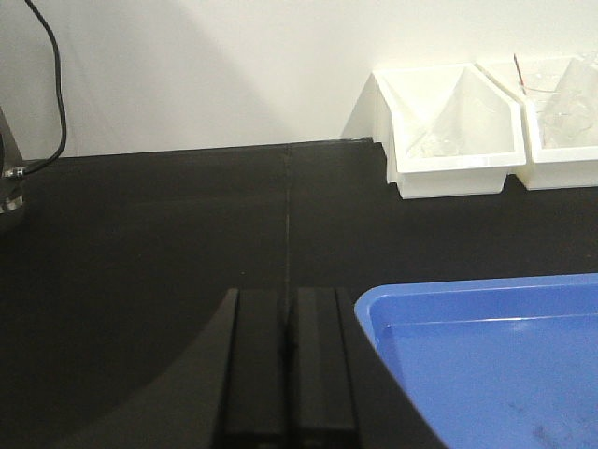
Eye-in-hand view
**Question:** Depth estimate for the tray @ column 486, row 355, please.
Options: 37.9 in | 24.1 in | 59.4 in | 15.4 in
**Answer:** 15.4 in

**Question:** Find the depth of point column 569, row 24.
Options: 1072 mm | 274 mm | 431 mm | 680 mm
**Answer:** 680 mm

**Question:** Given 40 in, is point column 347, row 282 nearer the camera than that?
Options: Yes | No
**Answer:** Yes

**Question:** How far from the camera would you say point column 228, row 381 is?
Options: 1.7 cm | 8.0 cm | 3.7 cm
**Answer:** 8.0 cm

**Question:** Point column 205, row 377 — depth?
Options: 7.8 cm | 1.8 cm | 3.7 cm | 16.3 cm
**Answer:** 7.8 cm

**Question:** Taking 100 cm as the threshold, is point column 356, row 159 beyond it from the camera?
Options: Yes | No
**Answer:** No

